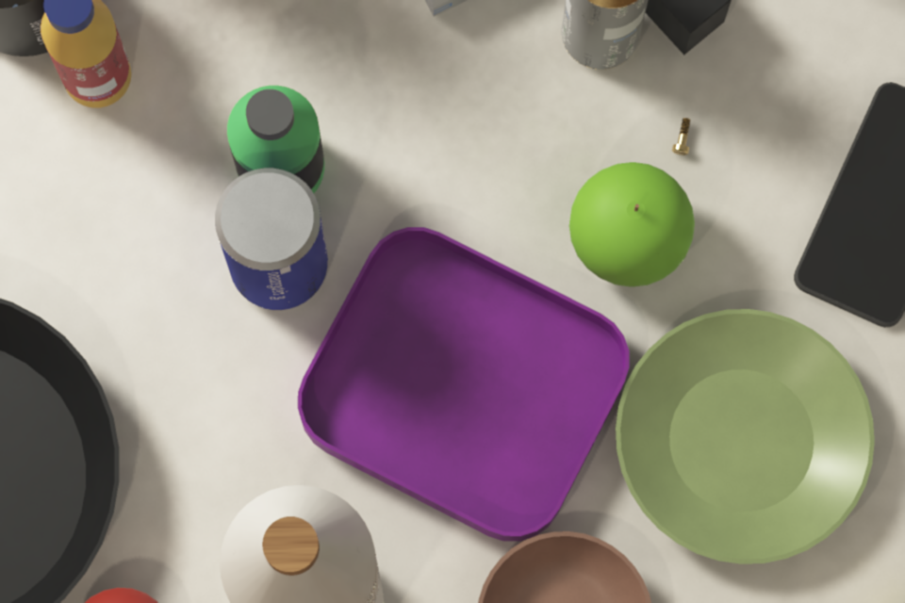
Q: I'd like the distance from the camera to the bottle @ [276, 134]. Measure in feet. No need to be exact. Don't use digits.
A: five feet
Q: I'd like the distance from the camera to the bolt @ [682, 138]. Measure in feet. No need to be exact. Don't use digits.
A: six feet
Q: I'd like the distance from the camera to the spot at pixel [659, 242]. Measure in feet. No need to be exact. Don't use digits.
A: six feet
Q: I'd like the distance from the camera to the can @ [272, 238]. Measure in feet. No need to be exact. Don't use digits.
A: five feet
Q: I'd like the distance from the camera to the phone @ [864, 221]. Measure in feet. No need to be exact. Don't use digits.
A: six feet
